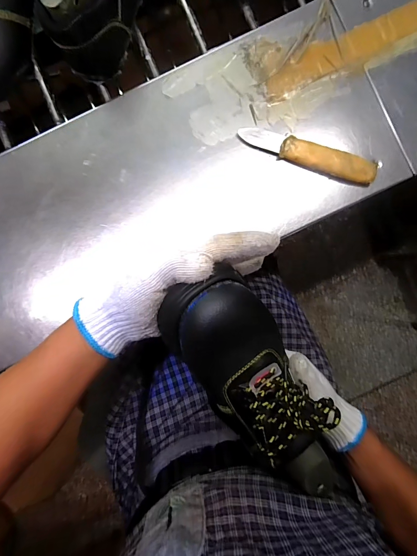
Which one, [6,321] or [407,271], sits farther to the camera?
[407,271]

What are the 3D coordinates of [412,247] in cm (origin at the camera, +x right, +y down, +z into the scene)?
(68.5, -10.1, 102.8)

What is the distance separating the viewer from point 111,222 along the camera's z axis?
0.368m

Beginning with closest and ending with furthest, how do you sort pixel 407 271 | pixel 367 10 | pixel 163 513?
pixel 163 513, pixel 367 10, pixel 407 271

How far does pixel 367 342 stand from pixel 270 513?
917mm

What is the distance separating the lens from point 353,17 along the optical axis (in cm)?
36.0

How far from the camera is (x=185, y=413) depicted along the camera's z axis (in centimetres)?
45.5

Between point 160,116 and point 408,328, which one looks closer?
point 160,116

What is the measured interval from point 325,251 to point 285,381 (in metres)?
0.883

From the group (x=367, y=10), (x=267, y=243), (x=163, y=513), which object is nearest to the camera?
(x=267, y=243)

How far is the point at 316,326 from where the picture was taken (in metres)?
1.073

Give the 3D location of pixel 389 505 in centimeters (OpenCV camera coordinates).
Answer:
(21.4, 26.8, 36.0)

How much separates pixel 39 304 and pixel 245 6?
46.1cm

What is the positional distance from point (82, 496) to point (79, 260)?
1101mm

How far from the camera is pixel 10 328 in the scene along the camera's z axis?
1.219 feet

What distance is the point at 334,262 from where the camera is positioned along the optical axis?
3.539 feet

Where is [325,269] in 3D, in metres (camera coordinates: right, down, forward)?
(0.413, -0.029, 1.078)

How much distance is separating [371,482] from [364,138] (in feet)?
1.354

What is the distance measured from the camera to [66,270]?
1.211 feet

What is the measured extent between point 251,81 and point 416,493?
516 millimetres

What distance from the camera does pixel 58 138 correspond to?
37.0 cm

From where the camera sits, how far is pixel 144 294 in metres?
0.256

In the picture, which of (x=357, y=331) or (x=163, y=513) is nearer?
(x=163, y=513)
